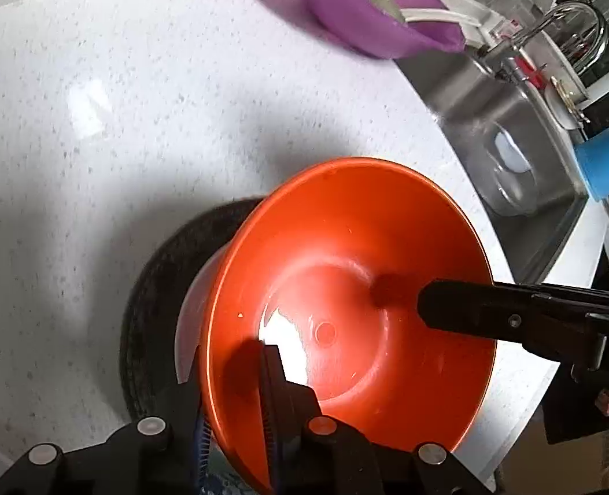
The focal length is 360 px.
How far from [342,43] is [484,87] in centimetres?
69.9

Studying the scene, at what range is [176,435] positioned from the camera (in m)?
0.07

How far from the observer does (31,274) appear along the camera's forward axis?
143 mm

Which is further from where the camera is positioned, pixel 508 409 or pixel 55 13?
pixel 508 409

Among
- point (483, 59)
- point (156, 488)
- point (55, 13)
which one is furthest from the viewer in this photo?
point (483, 59)

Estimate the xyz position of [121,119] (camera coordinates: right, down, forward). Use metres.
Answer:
(-0.110, -0.082, 0.190)

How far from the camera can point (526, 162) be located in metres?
0.93

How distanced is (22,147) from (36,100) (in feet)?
0.12

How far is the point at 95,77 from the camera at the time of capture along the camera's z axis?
187 millimetres

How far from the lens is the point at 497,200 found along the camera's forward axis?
92.8 cm

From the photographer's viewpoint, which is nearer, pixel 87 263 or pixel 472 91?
pixel 87 263

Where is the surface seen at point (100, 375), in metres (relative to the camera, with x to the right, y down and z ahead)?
(-0.102, 0.065, 0.151)

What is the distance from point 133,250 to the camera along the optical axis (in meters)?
0.18

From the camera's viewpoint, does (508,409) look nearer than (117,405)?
No

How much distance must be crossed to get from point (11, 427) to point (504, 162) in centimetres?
119.0

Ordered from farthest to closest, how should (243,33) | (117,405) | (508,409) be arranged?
1. (508,409)
2. (243,33)
3. (117,405)

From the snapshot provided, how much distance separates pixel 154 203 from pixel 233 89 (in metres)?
0.11

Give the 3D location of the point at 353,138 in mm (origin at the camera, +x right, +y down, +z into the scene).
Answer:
(43, -91, 289)

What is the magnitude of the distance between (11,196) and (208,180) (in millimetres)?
120

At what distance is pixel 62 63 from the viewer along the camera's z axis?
17.7 centimetres

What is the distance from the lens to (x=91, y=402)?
0.14 metres

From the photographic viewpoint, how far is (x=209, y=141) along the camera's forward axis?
0.719 ft

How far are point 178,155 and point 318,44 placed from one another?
19.5 centimetres
